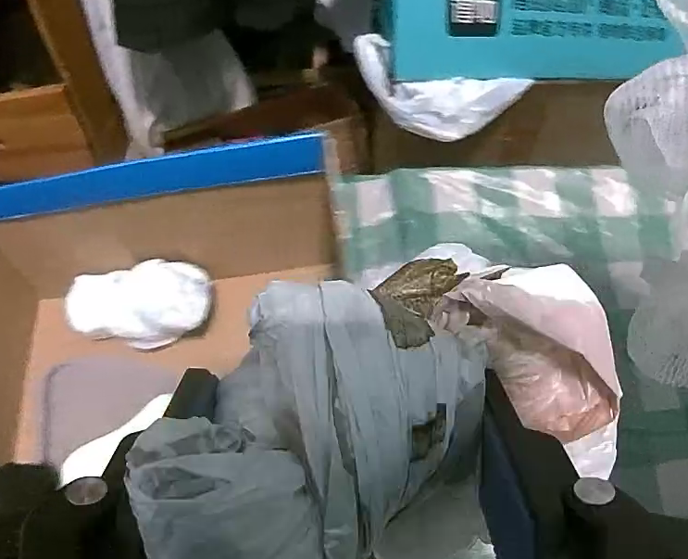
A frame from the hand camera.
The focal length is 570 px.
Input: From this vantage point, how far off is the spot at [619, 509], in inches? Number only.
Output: 2.8
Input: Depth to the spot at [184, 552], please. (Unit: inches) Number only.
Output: 2.8
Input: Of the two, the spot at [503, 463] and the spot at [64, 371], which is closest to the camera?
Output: spot at [503, 463]
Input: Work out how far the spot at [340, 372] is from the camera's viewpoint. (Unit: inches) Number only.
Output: 3.8
